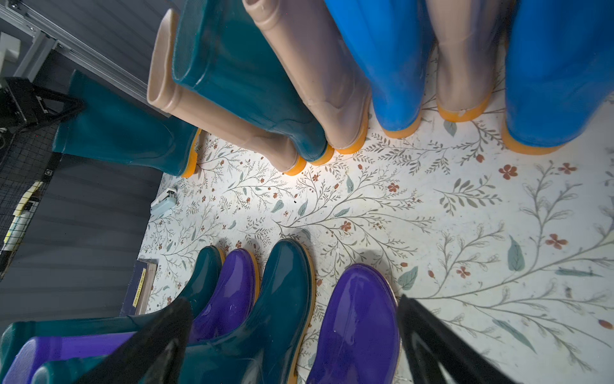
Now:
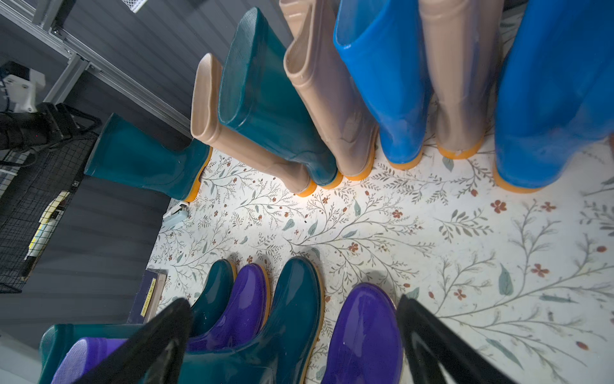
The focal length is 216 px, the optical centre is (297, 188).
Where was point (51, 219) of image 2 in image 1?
[24, 211]
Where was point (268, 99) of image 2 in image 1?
[233, 51]
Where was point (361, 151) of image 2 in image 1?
[352, 120]
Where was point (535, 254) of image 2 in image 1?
[551, 223]
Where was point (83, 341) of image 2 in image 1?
[33, 341]
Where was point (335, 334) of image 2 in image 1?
[325, 320]
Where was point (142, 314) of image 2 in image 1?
[134, 305]
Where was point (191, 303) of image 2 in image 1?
[181, 292]
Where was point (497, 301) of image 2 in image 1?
[505, 278]
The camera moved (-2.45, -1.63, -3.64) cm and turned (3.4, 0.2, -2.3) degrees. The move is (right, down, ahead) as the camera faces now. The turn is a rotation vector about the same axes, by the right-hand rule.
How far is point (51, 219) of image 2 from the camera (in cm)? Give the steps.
In image 1: (24, 211)
Lens distortion: small
Without the rotation = (24, 211) rotated by (-3.4, -0.2, 2.3) degrees = (19, 213)
Disparity in x = 19 - 51 = -32 px
Pixels from centre = 19 - 297 = -278 px
Depth = (focal length × move right - pixels from centre × move ahead) / disparity = (216 × (-2.45) - (-278) × (-3.64)) / (-32) = (-529.2 - 1011.92) / (-32) = -1541.12 / (-32) = 48.2 cm
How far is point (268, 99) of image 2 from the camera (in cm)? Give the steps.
In image 1: (233, 51)
Lens distortion: small, but non-square pixels can throw off triangulation
Estimated depth ≈ 25.6 cm
